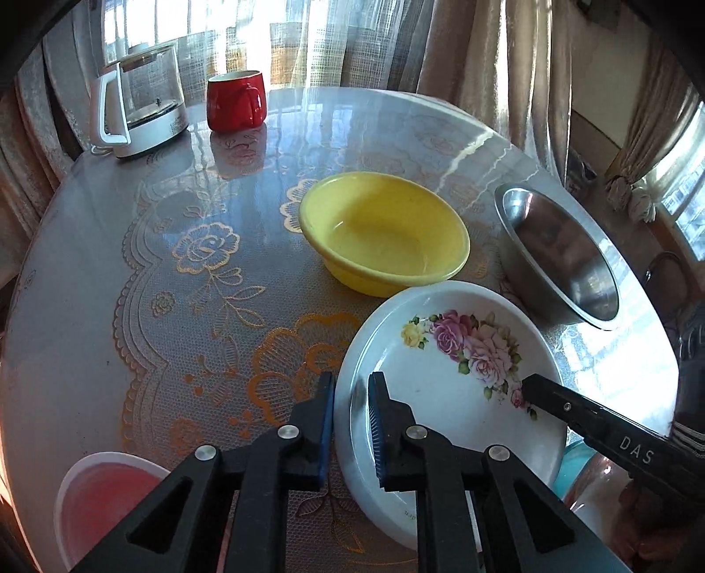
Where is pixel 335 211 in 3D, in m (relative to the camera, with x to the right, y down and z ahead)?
(-0.010, -0.073, 0.196)

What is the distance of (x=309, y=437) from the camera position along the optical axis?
0.076 meters

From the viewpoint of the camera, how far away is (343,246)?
0.660 feet

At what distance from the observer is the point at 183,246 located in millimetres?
186

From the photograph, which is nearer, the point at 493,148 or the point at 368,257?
the point at 368,257

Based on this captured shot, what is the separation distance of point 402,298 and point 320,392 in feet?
0.228

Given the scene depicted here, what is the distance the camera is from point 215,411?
5.15 inches

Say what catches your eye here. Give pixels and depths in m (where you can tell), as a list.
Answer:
- steel bowl [560, 256]: 0.223 m
- red mug [237, 106]: 0.258 m
- glass kettle [141, 108]
- pink bowl [106, 498]
- yellow bowl [384, 232]: 0.214 m

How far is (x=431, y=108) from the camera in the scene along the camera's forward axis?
19.68 inches

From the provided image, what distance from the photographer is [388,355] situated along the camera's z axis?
0.144 meters

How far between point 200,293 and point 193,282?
0.012 metres

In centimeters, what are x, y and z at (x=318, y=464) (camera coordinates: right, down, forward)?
(-0.9, 4.4, 6.7)

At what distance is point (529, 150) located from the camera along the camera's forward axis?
81.1 centimetres

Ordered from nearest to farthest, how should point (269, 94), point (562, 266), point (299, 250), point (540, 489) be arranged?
1. point (540, 489)
2. point (299, 250)
3. point (562, 266)
4. point (269, 94)

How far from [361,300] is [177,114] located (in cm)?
38.1

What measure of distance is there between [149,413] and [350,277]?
152 millimetres

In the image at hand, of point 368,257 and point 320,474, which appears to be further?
point 368,257

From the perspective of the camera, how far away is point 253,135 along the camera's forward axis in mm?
297
